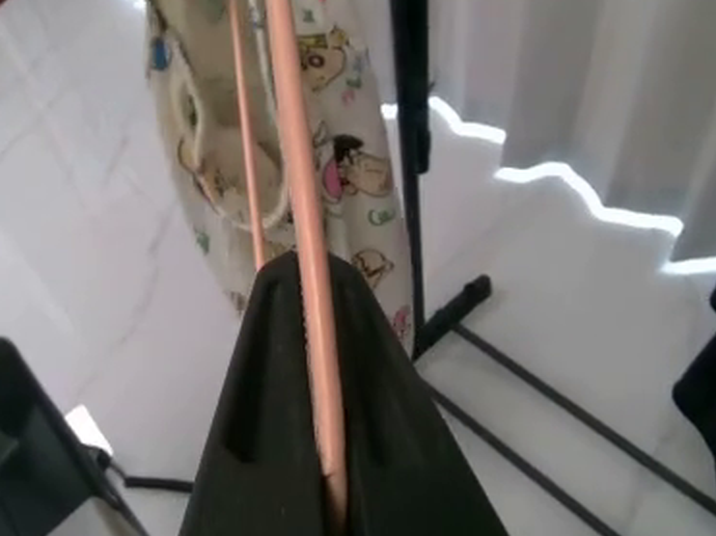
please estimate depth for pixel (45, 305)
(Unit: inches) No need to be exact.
About 53 inches.
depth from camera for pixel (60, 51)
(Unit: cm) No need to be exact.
199 centimetres.
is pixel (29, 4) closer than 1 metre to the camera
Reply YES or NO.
NO
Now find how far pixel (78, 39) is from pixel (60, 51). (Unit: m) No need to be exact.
Around 0.07 metres.
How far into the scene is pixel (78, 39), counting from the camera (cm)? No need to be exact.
Approximately 202 centimetres.
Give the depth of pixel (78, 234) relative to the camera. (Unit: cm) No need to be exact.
148 centimetres.
